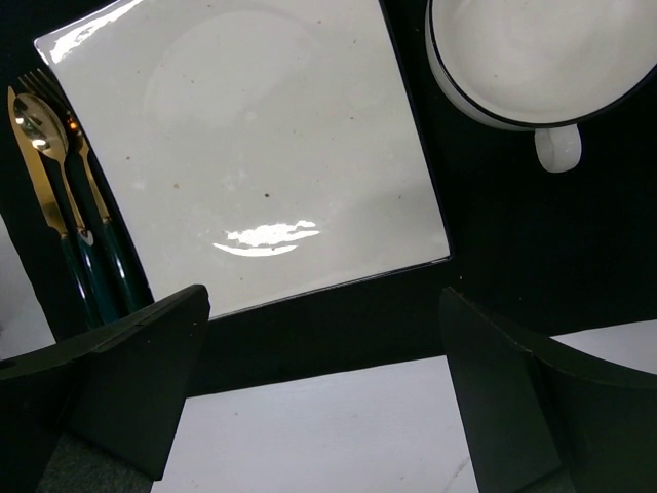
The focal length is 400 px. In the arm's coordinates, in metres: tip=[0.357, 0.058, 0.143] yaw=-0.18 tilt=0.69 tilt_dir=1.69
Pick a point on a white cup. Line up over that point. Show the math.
White cup: at (539, 66)
Where the gripper would land: (370, 238)
Offset right in the image ~ 0.090 m
Offset up in the image ~ 0.100 m
Image right, in the arm's axes = (cos(yaw), sin(yaw)) = (cos(-0.18), sin(-0.18)) = (0.984, -0.179)
Image up, in the arm's axes = (-sin(yaw), cos(yaw)) = (0.179, 0.984)
Move = offset right * image right + offset up * image up = 0.090 * (0.984, -0.179) + 0.100 * (0.179, 0.984) = (0.106, 0.082) m
New position = tip + move = (0.357, 0.058) + (0.106, 0.082) = (0.463, 0.140) m
Length of the move = sqrt(0.106**2 + 0.082**2) = 0.134 m
Lined up before moving (within 0.02 m)? 0.134 >= 0.02, so no
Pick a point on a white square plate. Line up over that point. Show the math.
White square plate: at (249, 125)
Where the gripper would land: (370, 238)
Offset right in the image ~ -0.079 m
Offset up in the image ~ 0.069 m
Image right, in the arm's axes = (cos(yaw), sin(yaw)) = (cos(-0.18), sin(-0.18)) = (0.984, -0.179)
Image up, in the arm's axes = (-sin(yaw), cos(yaw)) = (0.179, 0.984)
Move = offset right * image right + offset up * image up = -0.079 * (0.984, -0.179) + 0.069 * (0.179, 0.984) = (-0.065, 0.082) m
New position = tip + move = (0.357, 0.058) + (-0.065, 0.082) = (0.292, 0.140) m
Length of the move = sqrt((-0.065)**2 + 0.082**2) = 0.105 m
Lined up before moving (within 0.02 m)? 0.105 >= 0.02, so no
